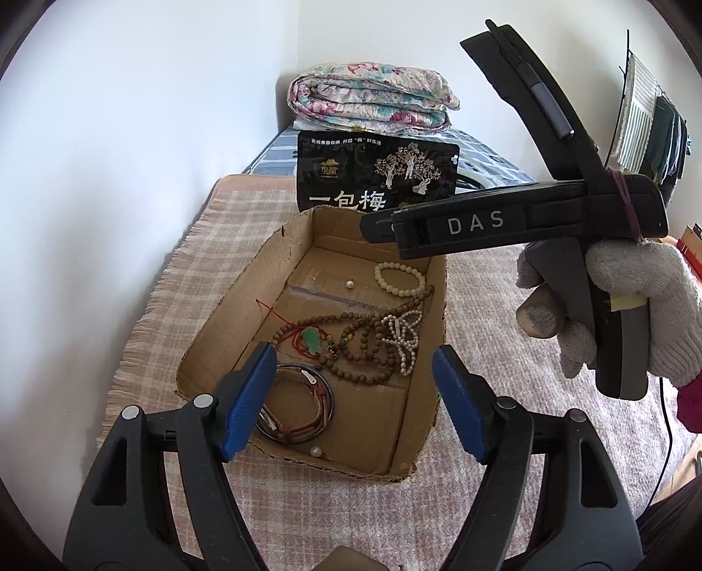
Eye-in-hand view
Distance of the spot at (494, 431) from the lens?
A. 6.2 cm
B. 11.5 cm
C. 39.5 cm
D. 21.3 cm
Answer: A
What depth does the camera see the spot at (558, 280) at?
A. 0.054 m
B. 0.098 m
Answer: B
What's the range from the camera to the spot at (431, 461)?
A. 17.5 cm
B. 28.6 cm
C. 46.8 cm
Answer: A
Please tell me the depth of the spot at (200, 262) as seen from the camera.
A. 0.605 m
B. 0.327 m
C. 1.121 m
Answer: B
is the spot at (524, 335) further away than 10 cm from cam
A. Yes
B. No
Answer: A
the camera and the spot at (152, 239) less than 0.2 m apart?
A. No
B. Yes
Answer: A
